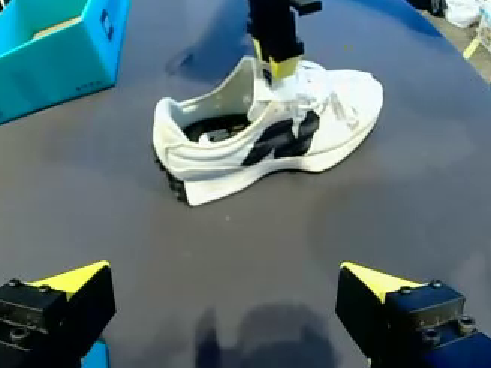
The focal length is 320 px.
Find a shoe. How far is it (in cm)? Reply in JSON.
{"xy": [282, 139], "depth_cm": 32.4}
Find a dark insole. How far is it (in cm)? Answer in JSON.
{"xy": [222, 126], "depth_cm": 36.5}
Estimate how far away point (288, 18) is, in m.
0.24
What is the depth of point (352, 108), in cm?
34.1
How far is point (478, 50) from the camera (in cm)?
160.2
